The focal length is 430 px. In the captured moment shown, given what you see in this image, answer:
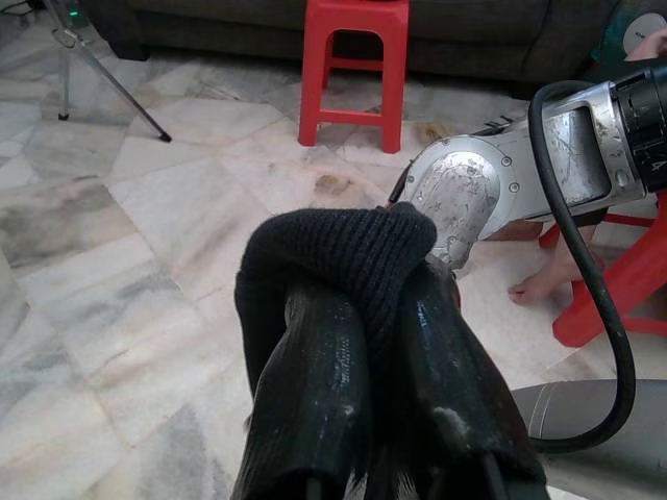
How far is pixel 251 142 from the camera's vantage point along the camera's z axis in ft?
4.472

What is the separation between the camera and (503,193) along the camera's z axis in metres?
0.236

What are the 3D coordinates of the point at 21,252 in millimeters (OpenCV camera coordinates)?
(-809, 0, 1063)

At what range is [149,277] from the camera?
1.051m

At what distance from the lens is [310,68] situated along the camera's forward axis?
3.974ft

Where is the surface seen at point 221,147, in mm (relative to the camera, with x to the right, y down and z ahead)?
(-371, -338, 1339)

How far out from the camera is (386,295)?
0.067m

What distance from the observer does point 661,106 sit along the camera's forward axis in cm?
20.0

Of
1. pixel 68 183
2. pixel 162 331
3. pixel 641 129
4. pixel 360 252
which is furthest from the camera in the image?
pixel 68 183

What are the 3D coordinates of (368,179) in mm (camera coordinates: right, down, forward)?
(99, -228, 1310)

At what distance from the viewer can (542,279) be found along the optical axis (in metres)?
1.006

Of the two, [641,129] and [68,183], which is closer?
[641,129]

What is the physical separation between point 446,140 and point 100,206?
3.863 feet

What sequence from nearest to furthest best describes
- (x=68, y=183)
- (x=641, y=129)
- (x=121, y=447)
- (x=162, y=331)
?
(x=641, y=129) < (x=121, y=447) < (x=162, y=331) < (x=68, y=183)

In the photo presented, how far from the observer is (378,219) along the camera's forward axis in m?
0.074

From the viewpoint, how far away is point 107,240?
1.104 metres

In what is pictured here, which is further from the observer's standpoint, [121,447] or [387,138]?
[387,138]

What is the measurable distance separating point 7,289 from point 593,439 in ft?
4.021

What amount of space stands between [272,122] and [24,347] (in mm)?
954

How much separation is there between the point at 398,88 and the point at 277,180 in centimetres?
45.4

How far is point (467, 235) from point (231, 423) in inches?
31.25

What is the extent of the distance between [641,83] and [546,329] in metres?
0.945

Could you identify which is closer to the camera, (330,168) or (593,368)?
(593,368)
